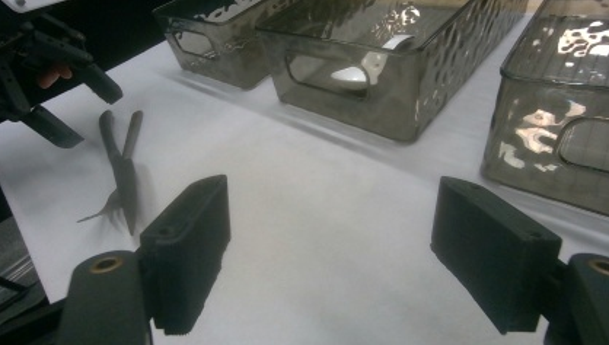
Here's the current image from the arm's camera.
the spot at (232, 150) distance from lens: 29 centimetres
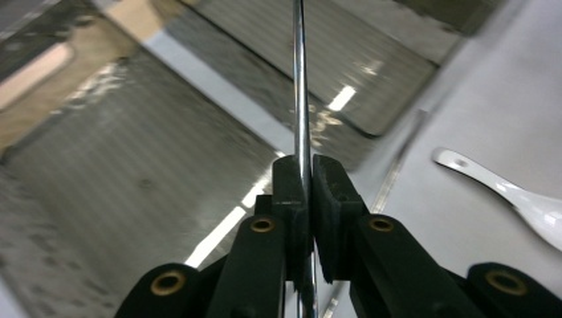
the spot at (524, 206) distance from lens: 22 centimetres
